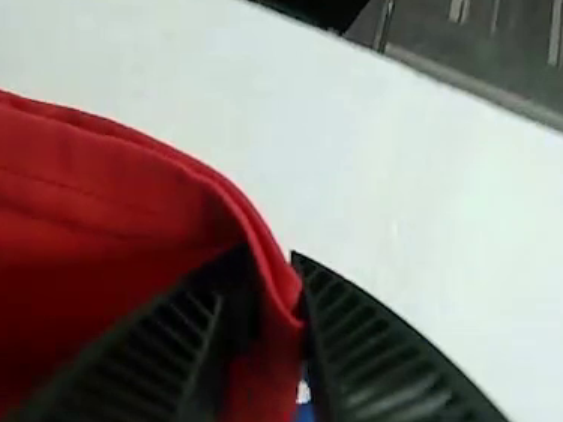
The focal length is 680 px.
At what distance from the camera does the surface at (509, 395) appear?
339 millimeters from the camera.

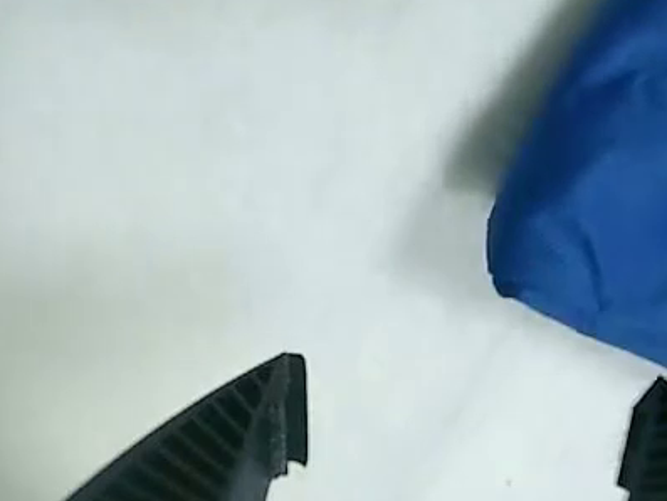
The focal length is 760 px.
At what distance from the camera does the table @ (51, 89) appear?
200 millimeters from the camera.

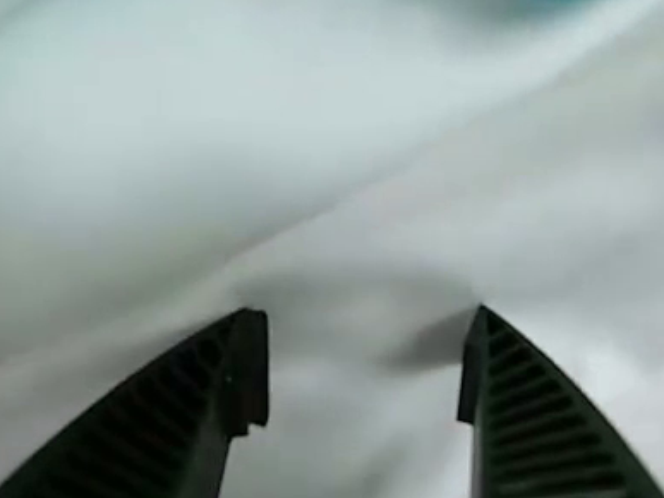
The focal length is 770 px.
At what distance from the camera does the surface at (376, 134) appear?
150 millimeters from the camera.

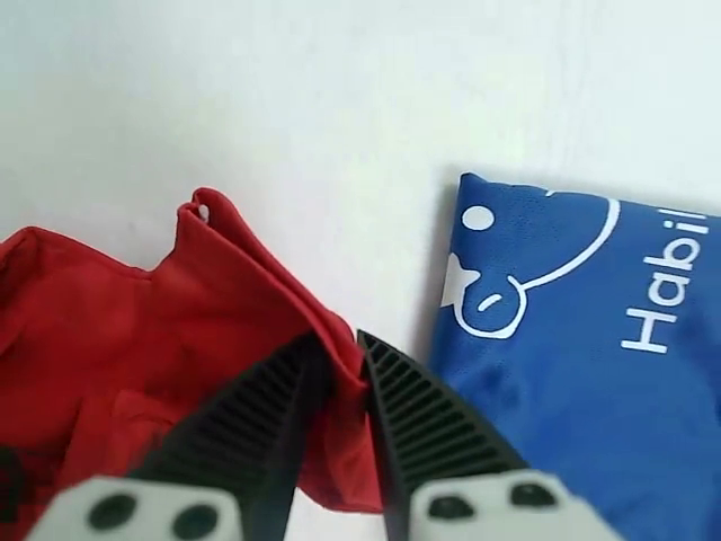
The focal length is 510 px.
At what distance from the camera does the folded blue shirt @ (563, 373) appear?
198 millimeters from the camera.

